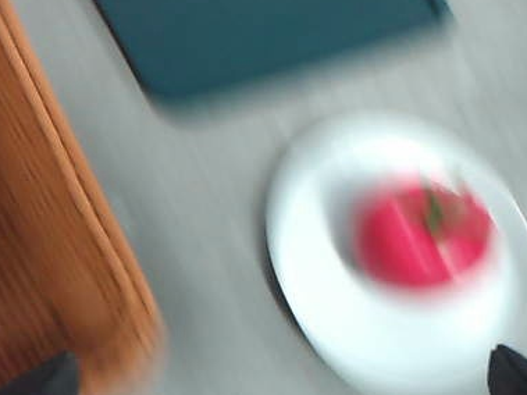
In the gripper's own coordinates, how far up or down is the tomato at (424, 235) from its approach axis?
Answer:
down by 6.5 cm
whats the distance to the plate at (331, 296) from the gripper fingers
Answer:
26.4 cm
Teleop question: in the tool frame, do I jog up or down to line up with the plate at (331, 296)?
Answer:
down
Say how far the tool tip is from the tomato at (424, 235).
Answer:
24.6 cm
